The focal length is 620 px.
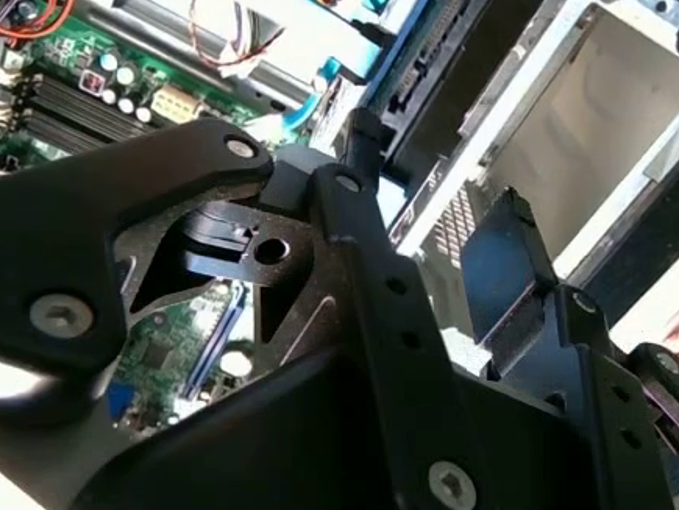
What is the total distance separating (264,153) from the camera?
0.112 meters

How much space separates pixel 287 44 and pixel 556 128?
138 mm

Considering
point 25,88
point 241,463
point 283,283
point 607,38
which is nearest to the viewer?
point 241,463

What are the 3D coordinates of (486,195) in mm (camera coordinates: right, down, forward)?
(79, -32, 325)

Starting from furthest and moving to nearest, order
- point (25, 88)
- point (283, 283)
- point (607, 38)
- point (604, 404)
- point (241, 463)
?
1. point (25, 88)
2. point (607, 38)
3. point (283, 283)
4. point (604, 404)
5. point (241, 463)

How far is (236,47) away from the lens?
0.968ft

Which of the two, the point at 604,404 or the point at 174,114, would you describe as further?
the point at 174,114

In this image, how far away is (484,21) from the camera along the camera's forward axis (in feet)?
0.524

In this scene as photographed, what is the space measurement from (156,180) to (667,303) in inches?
15.16

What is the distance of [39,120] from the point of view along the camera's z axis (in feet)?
1.062

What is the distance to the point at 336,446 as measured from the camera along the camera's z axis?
0.073 metres

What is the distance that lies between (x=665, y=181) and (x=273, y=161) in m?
0.111

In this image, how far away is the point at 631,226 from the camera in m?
0.167

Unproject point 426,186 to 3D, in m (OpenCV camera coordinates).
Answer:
(0.027, -0.021, 0.187)

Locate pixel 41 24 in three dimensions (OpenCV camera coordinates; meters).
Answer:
(-0.137, -0.106, 0.289)

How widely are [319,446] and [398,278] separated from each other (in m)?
0.030

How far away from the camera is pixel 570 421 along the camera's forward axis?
0.090 metres

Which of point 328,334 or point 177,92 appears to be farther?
point 177,92

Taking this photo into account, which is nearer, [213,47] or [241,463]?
[241,463]

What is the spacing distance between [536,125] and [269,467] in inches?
10.83

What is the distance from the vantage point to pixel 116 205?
0.283 feet

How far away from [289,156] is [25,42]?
24.4 cm

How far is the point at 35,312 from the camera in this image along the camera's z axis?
6.9cm
